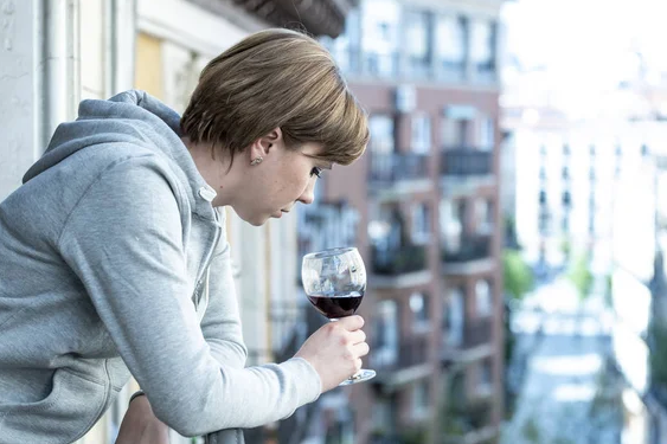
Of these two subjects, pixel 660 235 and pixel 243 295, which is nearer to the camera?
pixel 243 295

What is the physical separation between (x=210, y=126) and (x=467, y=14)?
21.1m

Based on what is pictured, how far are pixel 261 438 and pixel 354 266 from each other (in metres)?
5.63

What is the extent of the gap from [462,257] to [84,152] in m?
21.0

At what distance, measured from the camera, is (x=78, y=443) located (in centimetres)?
221

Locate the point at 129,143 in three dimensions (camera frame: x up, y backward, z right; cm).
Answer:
(9, -136, -24)

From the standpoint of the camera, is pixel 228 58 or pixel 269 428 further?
pixel 269 428

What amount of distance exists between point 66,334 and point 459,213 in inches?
849

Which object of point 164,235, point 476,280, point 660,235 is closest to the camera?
point 164,235

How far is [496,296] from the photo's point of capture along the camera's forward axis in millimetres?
24011

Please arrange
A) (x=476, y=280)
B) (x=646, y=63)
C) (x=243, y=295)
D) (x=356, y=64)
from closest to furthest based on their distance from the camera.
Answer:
(x=243, y=295) < (x=356, y=64) < (x=476, y=280) < (x=646, y=63)

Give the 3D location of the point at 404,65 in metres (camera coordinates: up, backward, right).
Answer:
(2.80, -20.56, 1.27)

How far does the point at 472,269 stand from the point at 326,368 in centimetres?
2126

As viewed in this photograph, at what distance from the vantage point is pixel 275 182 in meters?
1.55

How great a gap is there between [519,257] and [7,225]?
37464 millimetres

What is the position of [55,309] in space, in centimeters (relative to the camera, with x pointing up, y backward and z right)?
(-10, -137, -33)

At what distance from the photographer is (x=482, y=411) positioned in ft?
75.8

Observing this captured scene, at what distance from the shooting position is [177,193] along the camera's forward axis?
1.35 meters

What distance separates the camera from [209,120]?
4.90 ft

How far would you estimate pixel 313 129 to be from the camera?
1.47 m

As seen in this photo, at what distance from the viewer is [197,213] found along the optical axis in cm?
147

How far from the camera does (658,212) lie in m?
33.1

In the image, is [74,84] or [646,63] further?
[646,63]
